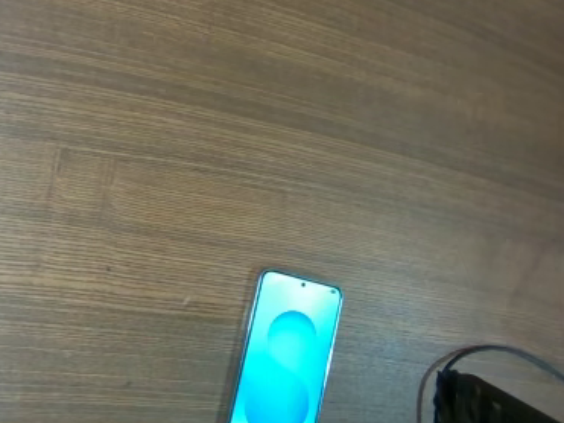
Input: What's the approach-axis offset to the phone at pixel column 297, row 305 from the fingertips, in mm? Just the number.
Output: 236
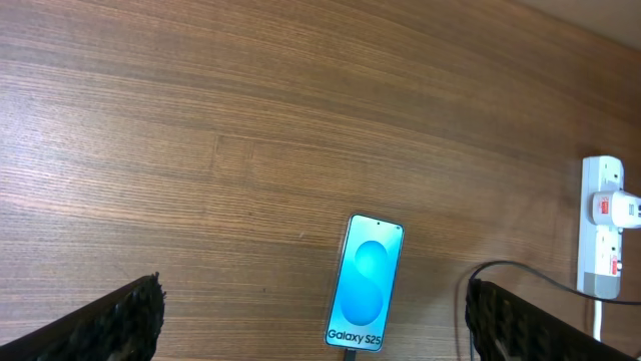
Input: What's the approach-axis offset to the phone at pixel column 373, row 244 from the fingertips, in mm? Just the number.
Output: 232
